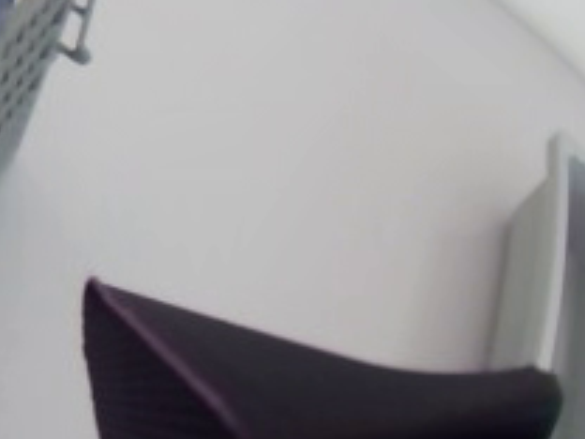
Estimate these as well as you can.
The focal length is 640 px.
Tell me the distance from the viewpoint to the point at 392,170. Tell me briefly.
It's roughly 346 millimetres from the lens.
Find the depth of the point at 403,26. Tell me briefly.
The depth is 440 millimetres.
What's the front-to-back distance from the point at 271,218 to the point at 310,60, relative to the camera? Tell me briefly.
The gap is 76 millimetres.
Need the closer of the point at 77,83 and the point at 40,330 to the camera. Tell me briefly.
The point at 40,330, by the look of it.
